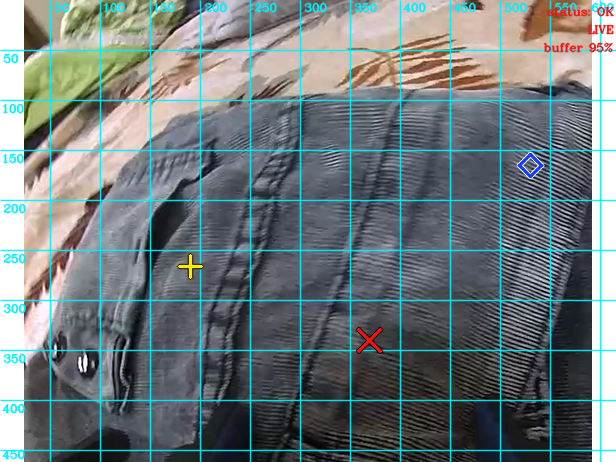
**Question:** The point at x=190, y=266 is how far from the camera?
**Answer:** About 0.145 m

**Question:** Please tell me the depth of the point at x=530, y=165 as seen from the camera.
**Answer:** About 0.114 m

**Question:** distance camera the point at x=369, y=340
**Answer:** About 0.108 m

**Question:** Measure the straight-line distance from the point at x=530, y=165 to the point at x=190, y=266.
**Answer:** About 0.118 m

